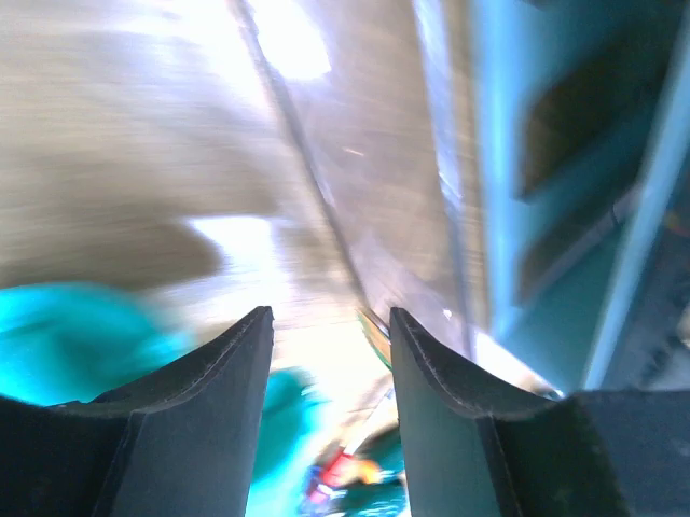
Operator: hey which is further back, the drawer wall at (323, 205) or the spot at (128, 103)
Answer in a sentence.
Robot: It would be the drawer wall at (323, 205).
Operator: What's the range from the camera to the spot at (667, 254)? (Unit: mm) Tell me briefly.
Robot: Roughly 158 millimetres.
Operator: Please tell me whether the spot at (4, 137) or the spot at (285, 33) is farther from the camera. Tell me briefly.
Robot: Probably the spot at (285, 33).
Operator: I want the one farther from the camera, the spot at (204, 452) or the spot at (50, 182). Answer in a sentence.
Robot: The spot at (50, 182) is farther.
